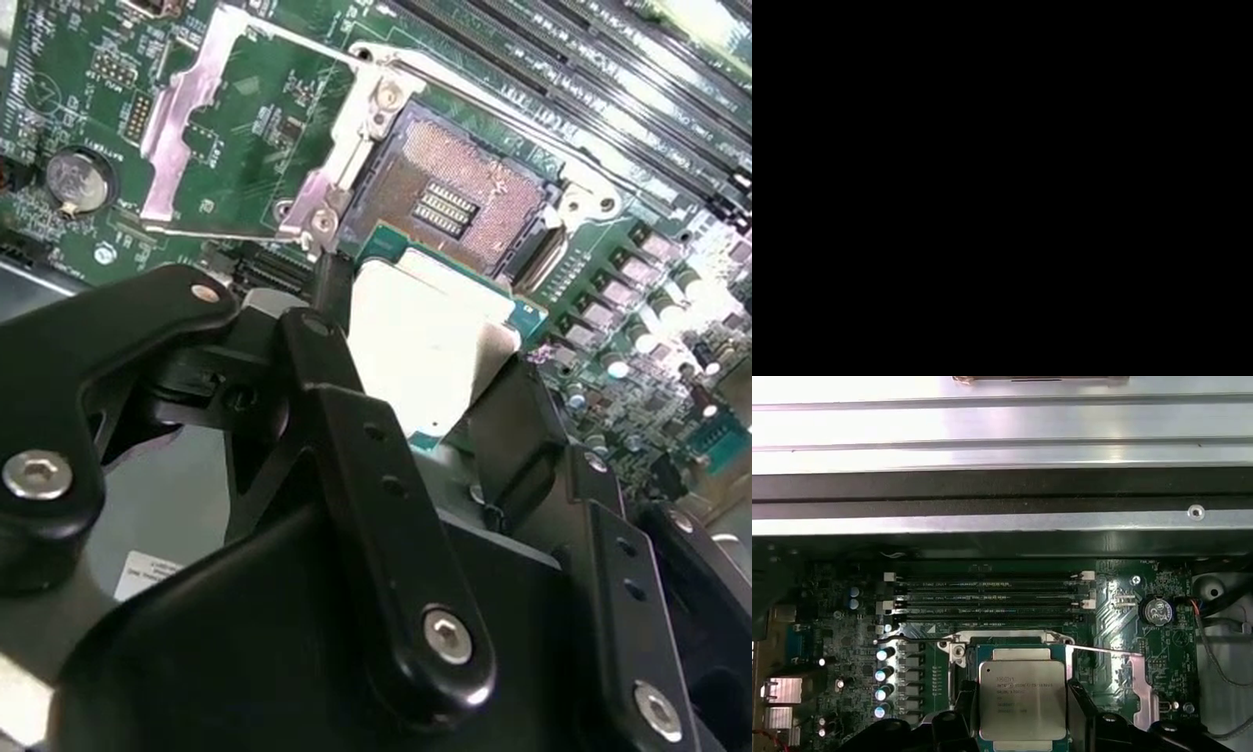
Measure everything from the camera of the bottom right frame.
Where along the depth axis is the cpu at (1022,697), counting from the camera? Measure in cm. 14.5 centimetres.
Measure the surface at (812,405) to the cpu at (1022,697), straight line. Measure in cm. 30.7 centimetres.
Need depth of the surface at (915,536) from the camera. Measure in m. 0.096 metres.
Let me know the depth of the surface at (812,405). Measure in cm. 27.8 centimetres.
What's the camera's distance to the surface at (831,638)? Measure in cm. 23.6 centimetres.
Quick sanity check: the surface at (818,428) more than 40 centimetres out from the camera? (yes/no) No.
